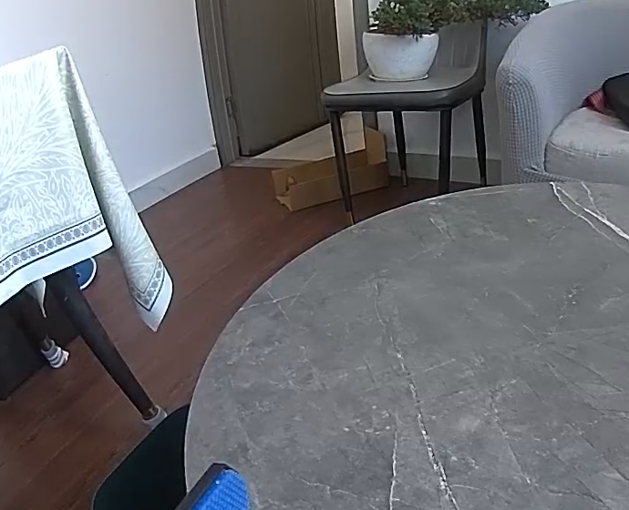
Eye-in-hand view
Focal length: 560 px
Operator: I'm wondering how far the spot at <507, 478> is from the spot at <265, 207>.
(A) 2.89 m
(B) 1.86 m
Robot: (B)
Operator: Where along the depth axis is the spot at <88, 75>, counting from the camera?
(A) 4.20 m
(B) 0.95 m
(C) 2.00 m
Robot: (C)
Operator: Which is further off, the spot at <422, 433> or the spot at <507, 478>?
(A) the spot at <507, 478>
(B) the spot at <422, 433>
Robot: (B)
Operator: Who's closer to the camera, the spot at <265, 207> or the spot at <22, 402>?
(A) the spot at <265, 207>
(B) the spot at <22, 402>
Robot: (B)
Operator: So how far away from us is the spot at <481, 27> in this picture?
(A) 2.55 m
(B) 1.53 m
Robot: (B)
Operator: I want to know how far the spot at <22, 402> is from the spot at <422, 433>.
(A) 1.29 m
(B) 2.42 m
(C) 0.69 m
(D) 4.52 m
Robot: (A)
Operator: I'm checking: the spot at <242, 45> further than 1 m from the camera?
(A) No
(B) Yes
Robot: (B)
